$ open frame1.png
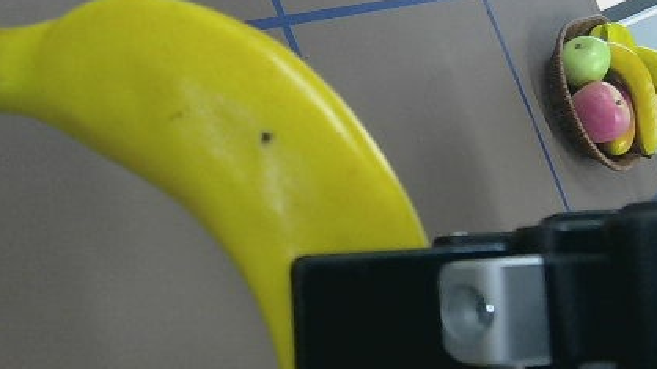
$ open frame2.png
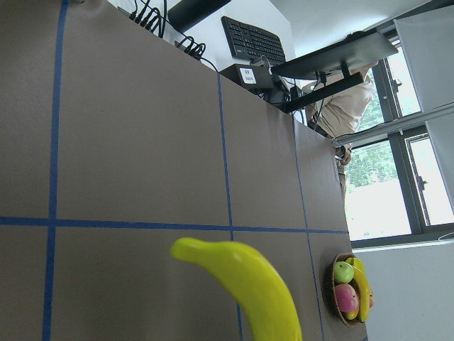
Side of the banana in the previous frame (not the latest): left.
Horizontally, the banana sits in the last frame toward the right.
